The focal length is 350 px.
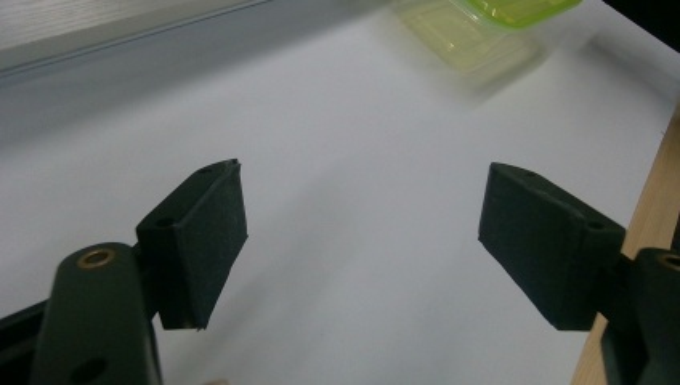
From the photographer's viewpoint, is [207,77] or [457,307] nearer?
[457,307]

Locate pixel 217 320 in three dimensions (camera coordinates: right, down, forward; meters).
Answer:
(-0.047, 0.050, 0.134)

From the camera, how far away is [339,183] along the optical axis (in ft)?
0.605

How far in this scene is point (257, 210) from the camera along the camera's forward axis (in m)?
0.163

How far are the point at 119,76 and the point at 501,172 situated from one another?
186 millimetres

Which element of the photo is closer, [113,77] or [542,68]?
[113,77]

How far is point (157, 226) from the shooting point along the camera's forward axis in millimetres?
71

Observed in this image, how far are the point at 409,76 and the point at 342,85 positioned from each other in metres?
0.057

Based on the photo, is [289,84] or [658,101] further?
[658,101]

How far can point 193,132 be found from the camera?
174 mm

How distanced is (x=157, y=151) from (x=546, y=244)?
0.160 metres

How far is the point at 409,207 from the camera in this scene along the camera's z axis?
0.625 ft

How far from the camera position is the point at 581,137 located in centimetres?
27.7

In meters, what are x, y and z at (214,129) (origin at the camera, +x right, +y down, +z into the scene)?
(-0.064, -0.032, 0.179)

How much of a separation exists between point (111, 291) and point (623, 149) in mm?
361

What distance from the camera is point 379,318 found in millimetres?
154

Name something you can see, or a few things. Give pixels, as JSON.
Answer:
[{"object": "tray", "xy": [488, 24]}]

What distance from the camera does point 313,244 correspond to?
6.39 inches
